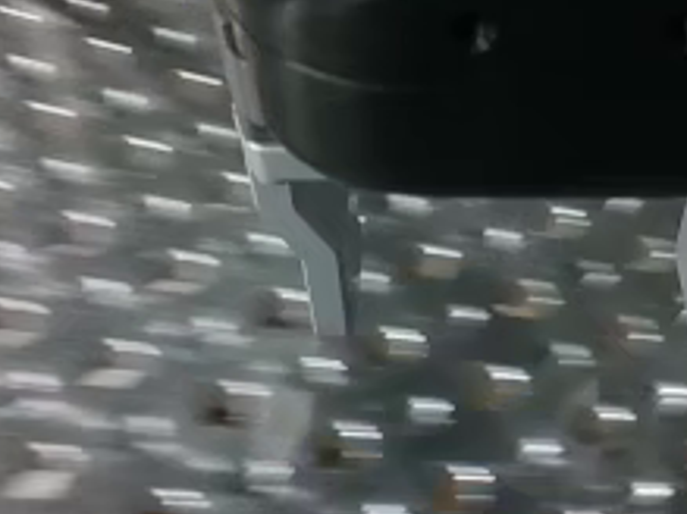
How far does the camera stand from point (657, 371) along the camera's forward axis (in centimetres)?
16.8

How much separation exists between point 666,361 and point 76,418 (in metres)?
0.102

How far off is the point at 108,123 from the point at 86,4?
3.4 centimetres

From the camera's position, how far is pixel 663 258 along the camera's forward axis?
0.183 m

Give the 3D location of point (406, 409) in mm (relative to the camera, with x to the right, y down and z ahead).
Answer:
(11, 26, 161)

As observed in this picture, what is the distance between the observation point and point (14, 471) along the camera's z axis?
0.498 ft

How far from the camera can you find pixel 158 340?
0.166 meters

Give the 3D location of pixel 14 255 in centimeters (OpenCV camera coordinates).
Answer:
(-5.7, 0.0, 17.4)

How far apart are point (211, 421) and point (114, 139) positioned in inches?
2.49

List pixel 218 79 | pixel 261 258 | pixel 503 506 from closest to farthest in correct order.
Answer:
pixel 503 506 < pixel 261 258 < pixel 218 79

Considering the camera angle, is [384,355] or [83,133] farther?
[83,133]

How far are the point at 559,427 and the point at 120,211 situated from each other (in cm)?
8.9

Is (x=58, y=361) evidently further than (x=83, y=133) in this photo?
No

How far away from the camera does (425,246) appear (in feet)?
0.593

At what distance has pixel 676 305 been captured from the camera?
17.7cm

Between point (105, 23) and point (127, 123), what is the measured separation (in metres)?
0.028

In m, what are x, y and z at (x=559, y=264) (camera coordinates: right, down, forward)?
(0.042, 0.002, 0.181)

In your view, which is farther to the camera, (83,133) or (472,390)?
(83,133)

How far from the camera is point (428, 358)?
0.548ft

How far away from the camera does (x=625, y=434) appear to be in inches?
6.34

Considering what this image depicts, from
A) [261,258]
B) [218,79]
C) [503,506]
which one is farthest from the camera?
[218,79]

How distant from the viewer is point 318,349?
16.7 cm
